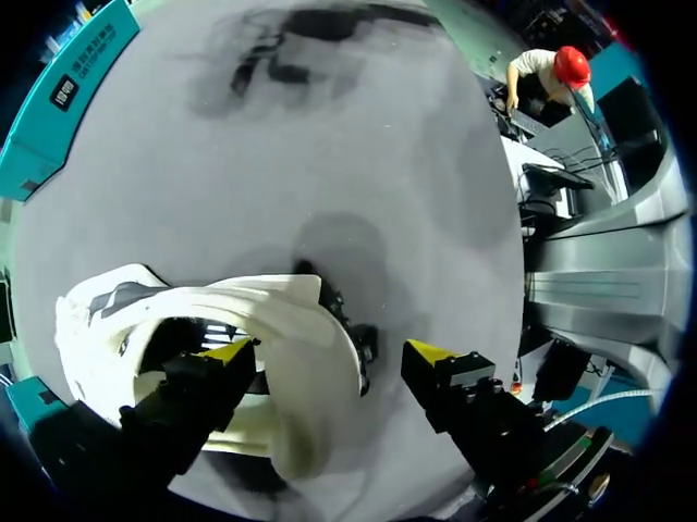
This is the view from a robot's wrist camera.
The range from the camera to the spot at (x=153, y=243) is 15 centimeters.
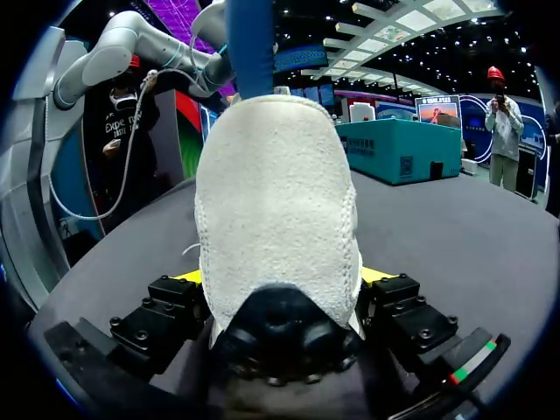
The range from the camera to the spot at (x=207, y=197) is 7 centimeters.
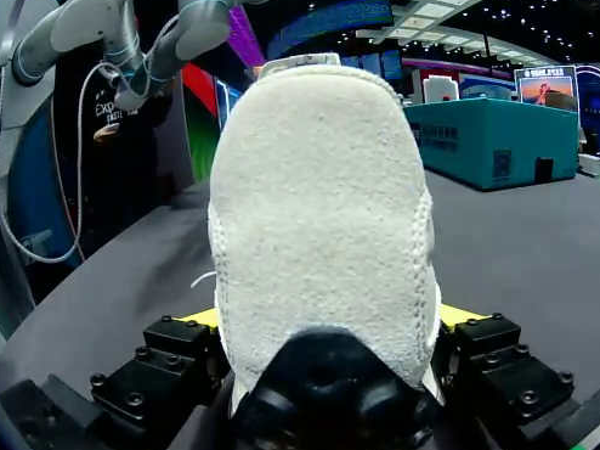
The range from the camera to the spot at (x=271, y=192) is 6 centimeters.
